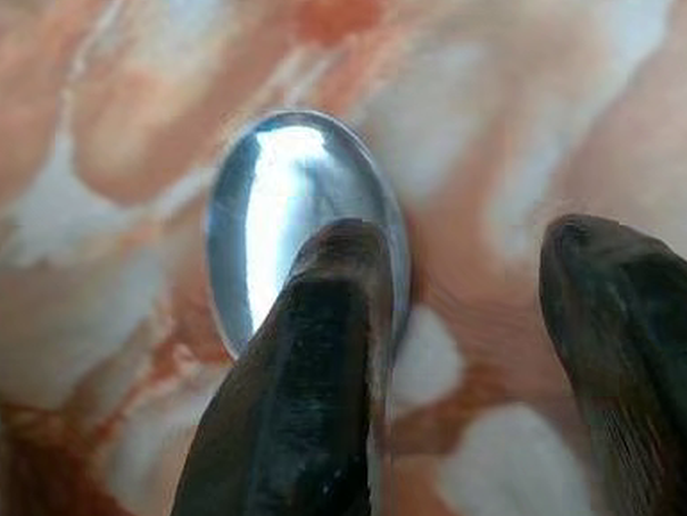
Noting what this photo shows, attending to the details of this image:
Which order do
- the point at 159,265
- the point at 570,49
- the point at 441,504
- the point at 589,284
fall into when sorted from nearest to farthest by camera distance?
the point at 589,284
the point at 441,504
the point at 570,49
the point at 159,265

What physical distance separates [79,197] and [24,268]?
0.89 inches

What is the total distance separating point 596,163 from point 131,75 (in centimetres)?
13.9

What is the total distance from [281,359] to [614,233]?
0.055m

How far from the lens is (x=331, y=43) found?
0.180m

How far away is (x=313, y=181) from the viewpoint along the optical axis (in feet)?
0.485

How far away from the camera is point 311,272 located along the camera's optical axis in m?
0.085

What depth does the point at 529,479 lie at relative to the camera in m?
0.116

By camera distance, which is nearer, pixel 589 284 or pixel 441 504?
pixel 589 284

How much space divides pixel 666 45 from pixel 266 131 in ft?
0.282

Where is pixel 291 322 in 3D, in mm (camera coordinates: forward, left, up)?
(73, 5, -6)

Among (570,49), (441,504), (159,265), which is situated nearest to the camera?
(441,504)

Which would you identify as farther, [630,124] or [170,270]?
[170,270]

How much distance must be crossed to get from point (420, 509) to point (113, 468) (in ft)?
0.215

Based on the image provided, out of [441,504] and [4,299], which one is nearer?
[441,504]

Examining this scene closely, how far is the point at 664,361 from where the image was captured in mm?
65

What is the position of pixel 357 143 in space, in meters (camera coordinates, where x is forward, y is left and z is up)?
(0.154, -0.003, 0.025)

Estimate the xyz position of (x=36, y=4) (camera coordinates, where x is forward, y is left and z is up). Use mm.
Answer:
(250, 109, 90)

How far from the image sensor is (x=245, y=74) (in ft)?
0.617

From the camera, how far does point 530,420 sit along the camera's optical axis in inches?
4.69

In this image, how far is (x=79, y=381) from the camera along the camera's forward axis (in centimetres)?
16.4

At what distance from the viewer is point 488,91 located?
15.2 centimetres

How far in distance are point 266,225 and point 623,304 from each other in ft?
0.298
